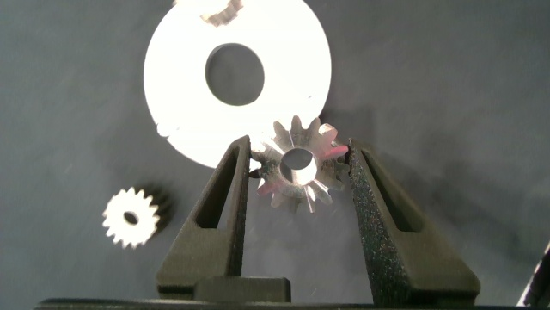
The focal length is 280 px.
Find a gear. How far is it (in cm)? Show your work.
Pixel: (131, 222)
Edges: (109, 202), (151, 234)
Apparent size = √((151 - 109)² + (234 - 202)²) = 53 px
Physical size ≈ 3.9 cm
Depth = focal length × physical size / apparent size = 280 × 3.9 / 53 = 20.6 cm
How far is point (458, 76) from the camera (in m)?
0.20
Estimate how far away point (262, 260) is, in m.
0.22
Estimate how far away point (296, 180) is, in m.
0.12
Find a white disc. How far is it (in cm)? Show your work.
Pixel: (276, 27)
Edges: (144, 85), (329, 82)
Apparent size = √((329 - 144)² + (85 - 82)²) = 185 px
Physical size ≈ 13.6 cm
Depth = focal length × physical size / apparent size = 280 × 13.6 / 185 = 20.6 cm
